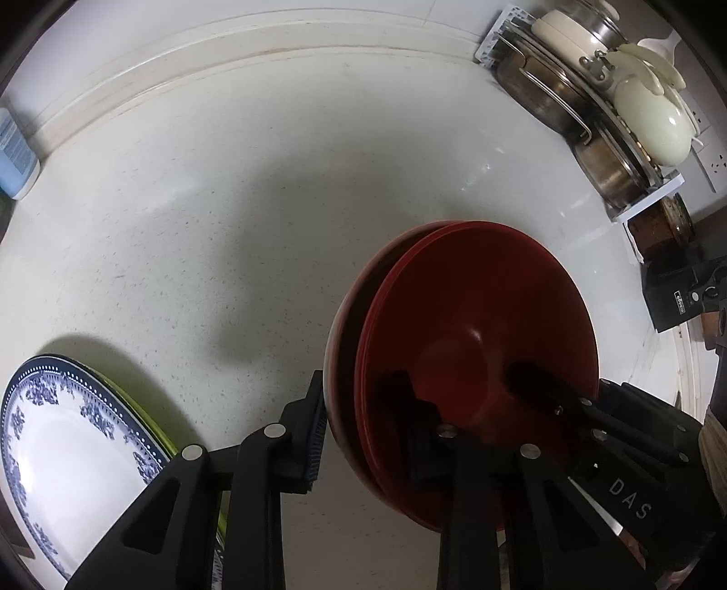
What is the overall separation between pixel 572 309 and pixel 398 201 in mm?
133

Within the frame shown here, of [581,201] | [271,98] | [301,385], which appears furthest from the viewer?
[581,201]

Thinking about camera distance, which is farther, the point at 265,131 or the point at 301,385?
the point at 265,131

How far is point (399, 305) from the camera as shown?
4.48 inches

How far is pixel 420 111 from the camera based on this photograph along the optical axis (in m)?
0.226

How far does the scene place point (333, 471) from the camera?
0.427ft

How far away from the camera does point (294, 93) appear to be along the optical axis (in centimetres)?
19.8

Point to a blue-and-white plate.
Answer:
[59,435]

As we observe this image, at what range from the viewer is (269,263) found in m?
0.153

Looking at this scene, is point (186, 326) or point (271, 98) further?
point (271, 98)

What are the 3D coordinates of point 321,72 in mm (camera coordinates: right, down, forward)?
(-42, -252, 216)

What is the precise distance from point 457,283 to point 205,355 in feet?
0.434

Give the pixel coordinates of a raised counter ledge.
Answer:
(226, 59)

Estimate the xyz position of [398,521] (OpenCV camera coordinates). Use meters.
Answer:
(0.022, 0.126, 0.129)

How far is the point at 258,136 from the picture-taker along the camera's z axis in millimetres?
176

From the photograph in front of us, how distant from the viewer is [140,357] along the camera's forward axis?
0.120m

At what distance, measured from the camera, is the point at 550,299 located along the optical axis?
0.367ft

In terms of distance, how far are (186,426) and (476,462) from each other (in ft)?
0.453

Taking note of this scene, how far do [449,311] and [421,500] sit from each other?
8.7 cm
